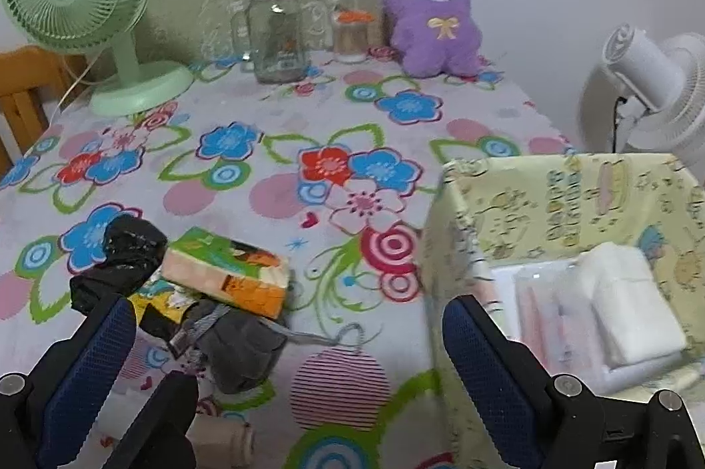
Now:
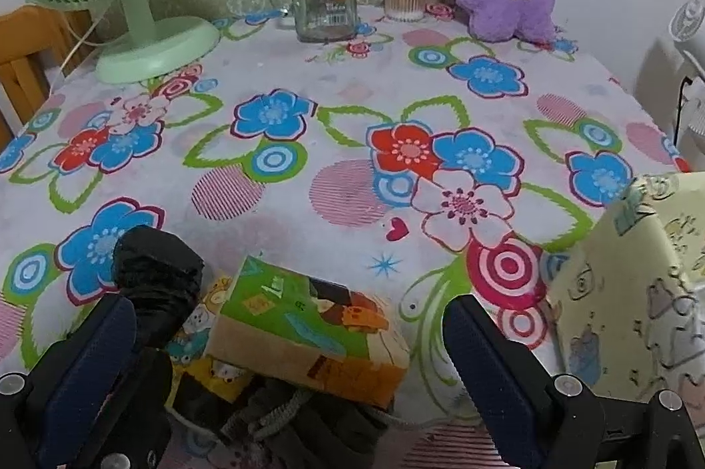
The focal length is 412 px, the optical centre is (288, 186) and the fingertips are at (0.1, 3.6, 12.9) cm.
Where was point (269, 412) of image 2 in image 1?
[198, 320]
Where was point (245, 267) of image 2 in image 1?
[190, 230]
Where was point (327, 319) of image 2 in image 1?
[237, 258]
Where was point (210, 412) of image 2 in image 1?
[164, 330]
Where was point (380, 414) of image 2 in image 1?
[273, 324]
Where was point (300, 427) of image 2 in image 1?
[220, 333]
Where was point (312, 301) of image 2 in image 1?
[230, 249]
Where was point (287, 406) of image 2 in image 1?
[210, 316]
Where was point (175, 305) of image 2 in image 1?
[146, 265]
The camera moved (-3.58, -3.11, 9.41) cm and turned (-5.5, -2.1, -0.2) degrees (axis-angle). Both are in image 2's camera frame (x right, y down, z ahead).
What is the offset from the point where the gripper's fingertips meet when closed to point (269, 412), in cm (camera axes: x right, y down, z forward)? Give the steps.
Same point in image 1: (198, 320)
Lens distortion: too large to triangulate
Depth by eye: about 14.1 cm
Right of the camera: about -0.7 cm
Down from the camera: about 8.7 cm
From the fingertips = (right, down, depth) - fingertips = (-0.7, 8.7, 14.1) - (0.1, 3.6, 12.9) = (-0.8, 5.1, 1.2) cm
If I closed now, would that point be between the fingertips? no
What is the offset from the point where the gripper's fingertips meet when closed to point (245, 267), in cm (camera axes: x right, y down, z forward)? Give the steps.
Same point in image 1: (190, 230)
Lens distortion: small
With the camera's turn undone = (190, 230) rotated by (5.5, 2.1, 0.2) degrees = (206, 190)
Disparity in y = 190 - 267 = -77 px
Pixels from centre = 190 - 186 = 4 px
Depth = (focal length * move down - pixels from centre * move ahead) / disparity = (412 * (-3.11) - 4 * 9.41) / (-77) = (-1281.32 - 37.64) / (-77) = -1318.96 / (-77) = 17.1 cm
Right of the camera = (x - centre x) * depth / focal length = (245 - 288) * 17.1 / 412 = -1.8 cm
Down from the camera = (y - centre y) * depth / focal length = (267 - 186) * 17.1 / 412 = 3.4 cm
From the fingertips = (right, down, depth) - fingertips = (-1.8, 3.4, 17.1) - (0.1, 3.6, 12.9) = (-1.9, -0.2, 4.2) cm
If I closed now, would that point be between the fingertips? no
